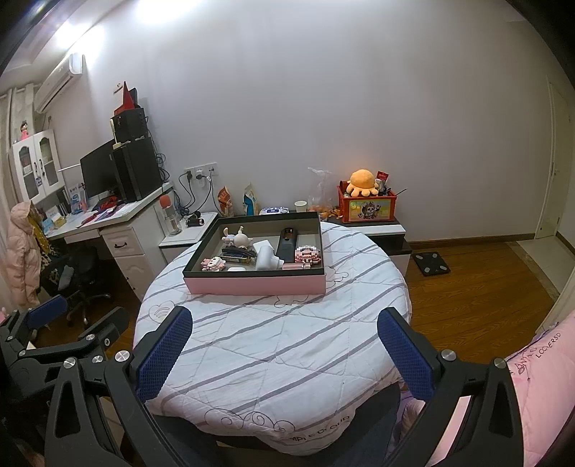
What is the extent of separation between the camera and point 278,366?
28.4 cm

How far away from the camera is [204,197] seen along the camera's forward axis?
1.452 m

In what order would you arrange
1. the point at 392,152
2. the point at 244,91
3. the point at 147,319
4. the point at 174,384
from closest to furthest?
the point at 174,384 → the point at 147,319 → the point at 244,91 → the point at 392,152

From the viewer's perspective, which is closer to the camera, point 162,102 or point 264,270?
point 264,270

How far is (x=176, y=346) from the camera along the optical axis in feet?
0.302

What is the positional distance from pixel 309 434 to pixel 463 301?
1424 millimetres

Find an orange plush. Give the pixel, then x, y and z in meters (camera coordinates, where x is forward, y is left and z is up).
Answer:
[365,194], at (1.140, -0.452, 0.284)

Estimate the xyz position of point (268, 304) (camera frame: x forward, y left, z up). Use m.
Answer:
(0.397, 0.026, -0.106)

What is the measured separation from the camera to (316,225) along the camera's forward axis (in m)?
0.571

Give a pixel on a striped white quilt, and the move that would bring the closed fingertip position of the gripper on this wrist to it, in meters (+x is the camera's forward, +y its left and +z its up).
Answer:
(273, 345), offset (0.190, 0.016, -0.117)

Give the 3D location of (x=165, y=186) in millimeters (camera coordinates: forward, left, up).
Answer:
(1326, 800, 407)

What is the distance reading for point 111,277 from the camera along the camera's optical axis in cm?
173.0

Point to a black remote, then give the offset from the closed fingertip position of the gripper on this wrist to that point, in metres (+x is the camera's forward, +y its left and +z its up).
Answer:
(288, 244), offset (0.392, -0.011, 0.040)

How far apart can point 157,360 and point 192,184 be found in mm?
1521

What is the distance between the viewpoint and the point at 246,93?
1080 millimetres

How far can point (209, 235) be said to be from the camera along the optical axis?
546 millimetres

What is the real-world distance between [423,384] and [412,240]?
5.789 feet

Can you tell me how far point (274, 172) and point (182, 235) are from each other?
0.699 m

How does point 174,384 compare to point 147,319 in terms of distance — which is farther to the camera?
point 147,319

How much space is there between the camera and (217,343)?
1.076 ft
